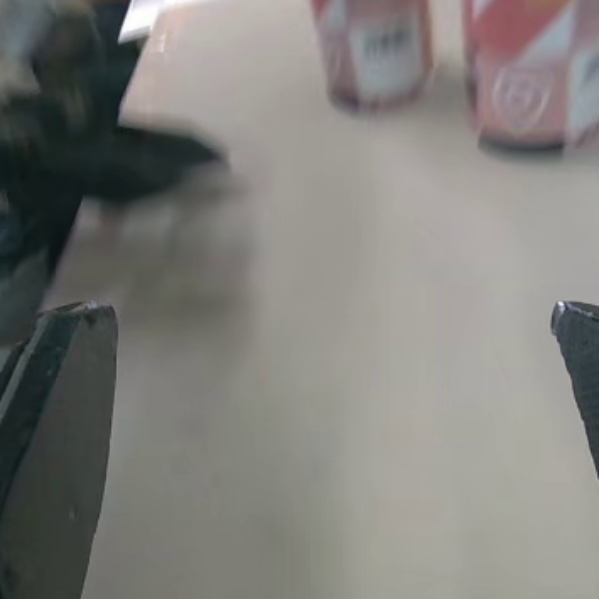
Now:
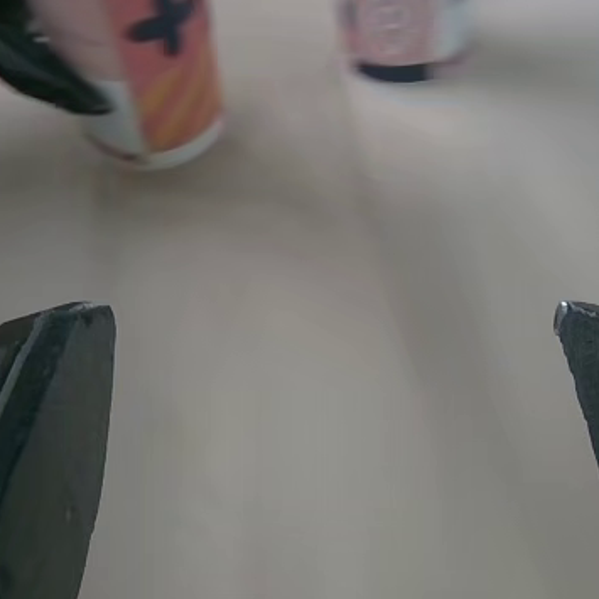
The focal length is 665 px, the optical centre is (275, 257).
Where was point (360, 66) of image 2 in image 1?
[487, 142]
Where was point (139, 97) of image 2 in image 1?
moved
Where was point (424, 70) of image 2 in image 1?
[555, 145]
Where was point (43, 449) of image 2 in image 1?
on the gripper
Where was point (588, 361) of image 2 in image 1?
on the gripper
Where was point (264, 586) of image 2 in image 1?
out of view
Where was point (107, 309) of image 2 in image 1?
on the gripper
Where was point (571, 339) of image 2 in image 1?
on the gripper
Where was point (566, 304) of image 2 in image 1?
on the gripper
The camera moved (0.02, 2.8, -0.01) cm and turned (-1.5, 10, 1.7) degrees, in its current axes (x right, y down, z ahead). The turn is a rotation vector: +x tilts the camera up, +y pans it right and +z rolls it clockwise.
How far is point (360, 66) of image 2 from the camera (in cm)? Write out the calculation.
Match in image 1: (487, 142)
Lens distortion: small
With the camera's turn undone = (487, 142) rotated by (1.5, -10, -1.7) degrees = (362, 124)
Disparity in y = 124 - 66 = 58 px
Pixels from centre = 124 - 257 = -133 px
Depth = (focal length × move down - pixels from centre × move ahead) / disparity = (665 × 2.8 - (-133) × (-0.01)) / 58 = (1862 - 1.33) / 58 = 1860.67 / 58 = 32.1 cm
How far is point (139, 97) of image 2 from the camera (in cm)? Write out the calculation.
Match in image 1: it moved, so can't triangulate
Depth by eye ≈ 27.7 cm
